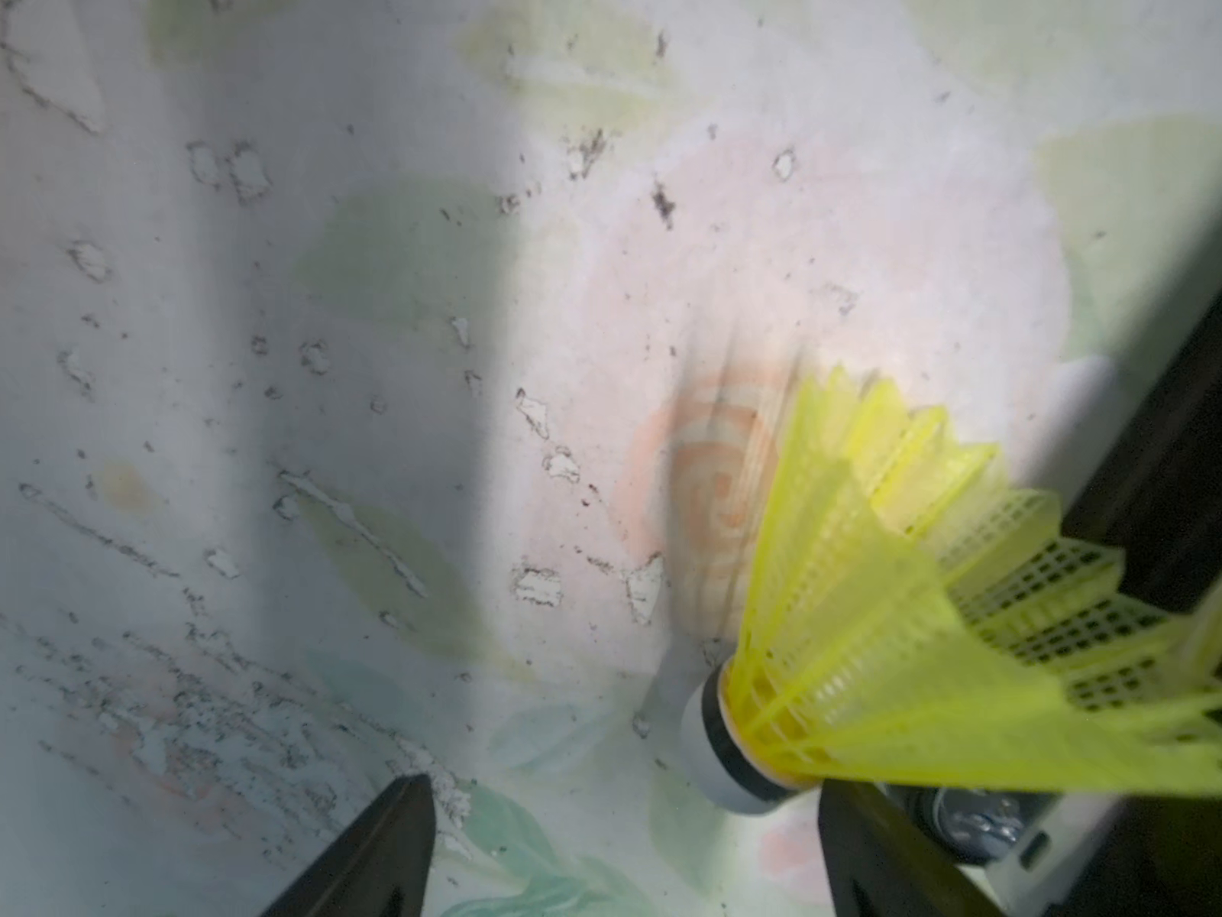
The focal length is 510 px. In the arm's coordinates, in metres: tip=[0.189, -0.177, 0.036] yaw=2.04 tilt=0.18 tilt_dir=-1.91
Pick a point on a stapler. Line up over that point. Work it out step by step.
Stapler: pixel (1218, 477)
Spot straight below the gripper: (639, 678)
Gap right in the picture ≈ 0.100 m
Gap up in the picture ≈ 0.051 m
Picture right, in the arm's axes = (cos(yaw), sin(yaw)) = (cos(2.04), sin(2.04)) = (-0.452, 0.892)
Picture up, in the arm's axes = (-sin(yaw), cos(yaw)) = (-0.892, -0.452)
Move = gap right * picture right + gap up * picture up = 0.100 * (-0.452, 0.892) + 0.051 * (-0.892, -0.452) = (-0.091, 0.066) m
Goal = tip + move = (0.189, -0.177) + (-0.091, 0.066) = (0.098, -0.111) m
Length of the move = sqrt((-0.091)^2 + 0.066^2) = 0.112 m
Lined up already (within 0.02 m)? 0.112 >= 0.02, so no
